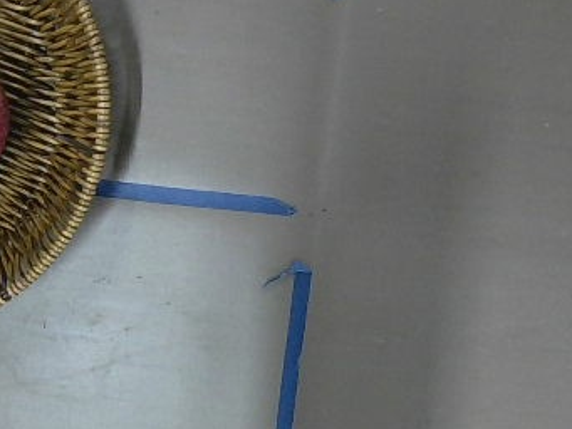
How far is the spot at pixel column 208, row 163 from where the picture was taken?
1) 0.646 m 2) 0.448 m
2) 0.448 m
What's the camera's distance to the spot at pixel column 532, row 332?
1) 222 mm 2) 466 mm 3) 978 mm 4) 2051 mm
2) 466 mm
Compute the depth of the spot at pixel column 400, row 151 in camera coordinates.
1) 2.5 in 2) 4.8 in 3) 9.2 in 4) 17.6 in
4) 17.6 in
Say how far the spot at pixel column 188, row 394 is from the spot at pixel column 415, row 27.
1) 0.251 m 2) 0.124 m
1) 0.251 m
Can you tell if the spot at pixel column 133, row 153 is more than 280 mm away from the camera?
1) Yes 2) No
1) Yes
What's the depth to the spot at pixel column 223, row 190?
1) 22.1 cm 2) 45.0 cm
2) 45.0 cm
